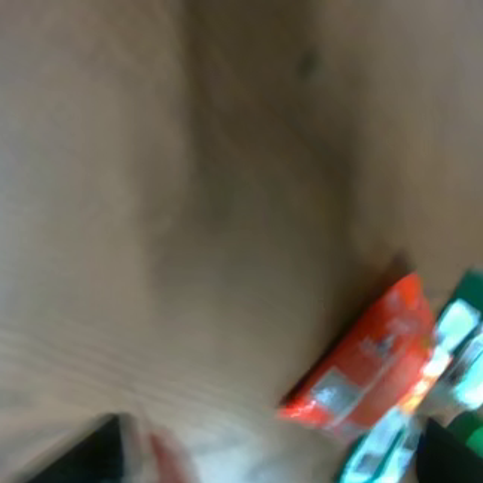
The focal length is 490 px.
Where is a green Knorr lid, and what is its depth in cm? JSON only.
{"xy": [473, 422], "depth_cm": 49.0}
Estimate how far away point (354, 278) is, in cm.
40.5
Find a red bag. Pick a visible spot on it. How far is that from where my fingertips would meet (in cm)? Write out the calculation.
Where the fingertips would meet: at (261, 440), depth: about 9.5 cm
Red bag: at (370, 377), depth: about 42.0 cm
Ahead = object depth - fingertip depth = 42.0 - 9.5 = 32.5 cm
Right of the fingertips: about 9.1 cm
Down from the fingertips: about 6.1 cm
Straight-line distance = sqrt(ahead^2 + right^2 + down^2) = sqrt(32.5^2 + 9.1^2 + 6.1^2) = 34.3 cm
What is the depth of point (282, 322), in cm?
37.9
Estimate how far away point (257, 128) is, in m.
0.287
